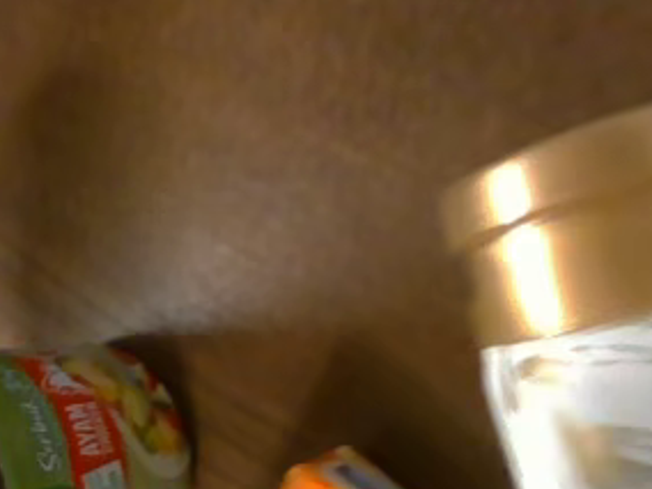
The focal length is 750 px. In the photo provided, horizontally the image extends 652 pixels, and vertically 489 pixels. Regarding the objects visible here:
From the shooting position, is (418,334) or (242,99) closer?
(418,334)

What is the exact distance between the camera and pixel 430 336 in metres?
0.17

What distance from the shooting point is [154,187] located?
21.3cm

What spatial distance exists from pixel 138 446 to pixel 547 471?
4.21 inches

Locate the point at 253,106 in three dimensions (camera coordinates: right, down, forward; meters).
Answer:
(-0.019, -0.035, 0.196)

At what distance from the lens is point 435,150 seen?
16.9 centimetres

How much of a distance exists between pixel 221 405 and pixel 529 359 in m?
0.11

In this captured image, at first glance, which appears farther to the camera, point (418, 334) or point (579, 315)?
point (418, 334)

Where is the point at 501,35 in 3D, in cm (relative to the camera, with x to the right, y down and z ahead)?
(3.6, -4.3, 16.3)

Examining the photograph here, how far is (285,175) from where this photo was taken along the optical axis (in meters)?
0.19

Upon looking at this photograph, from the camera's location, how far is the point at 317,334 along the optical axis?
18.1 cm

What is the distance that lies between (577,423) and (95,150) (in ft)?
0.56

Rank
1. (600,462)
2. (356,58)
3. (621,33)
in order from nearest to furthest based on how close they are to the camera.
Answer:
(600,462)
(621,33)
(356,58)

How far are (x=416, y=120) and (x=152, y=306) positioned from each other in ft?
0.30

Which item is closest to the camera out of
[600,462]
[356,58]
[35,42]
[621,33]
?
[600,462]

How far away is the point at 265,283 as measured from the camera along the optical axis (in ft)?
0.62

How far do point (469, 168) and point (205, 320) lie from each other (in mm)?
81

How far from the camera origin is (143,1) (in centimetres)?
22.0

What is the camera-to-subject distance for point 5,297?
247mm

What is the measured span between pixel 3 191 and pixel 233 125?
0.10m

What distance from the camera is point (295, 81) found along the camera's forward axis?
0.623 ft

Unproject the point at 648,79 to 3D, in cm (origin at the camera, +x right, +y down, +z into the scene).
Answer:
(6.0, -3.1, 14.7)

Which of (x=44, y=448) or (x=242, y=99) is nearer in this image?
(x=44, y=448)
